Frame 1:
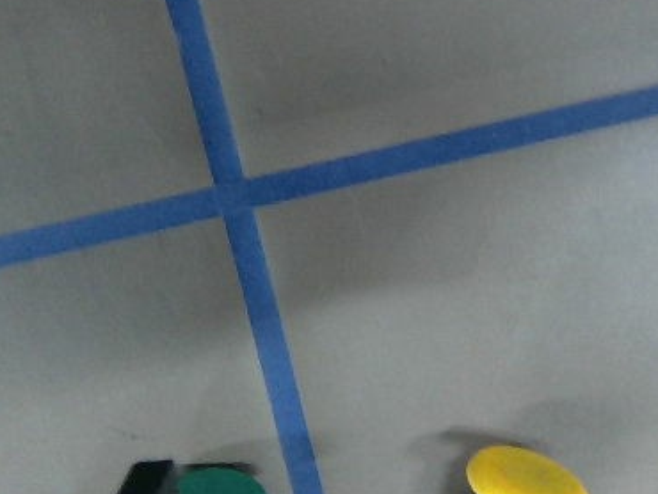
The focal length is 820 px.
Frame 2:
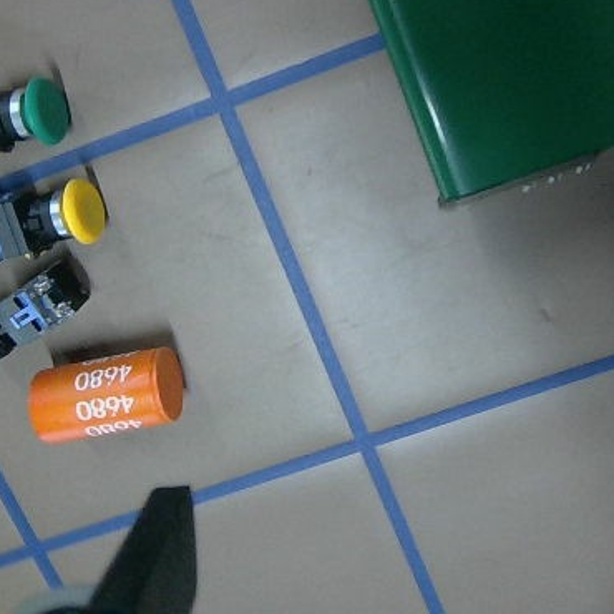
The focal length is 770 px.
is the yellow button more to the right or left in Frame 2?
left
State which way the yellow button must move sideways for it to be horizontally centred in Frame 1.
left
